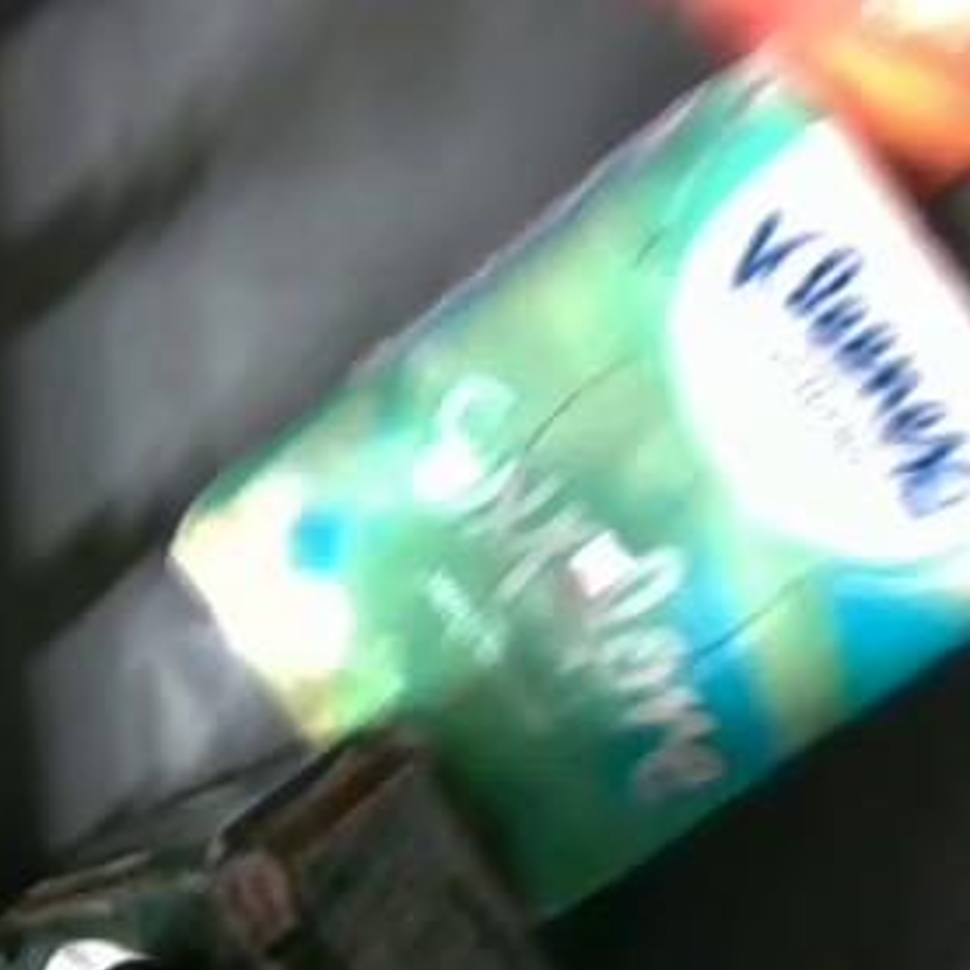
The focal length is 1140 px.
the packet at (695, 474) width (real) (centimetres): 6.8
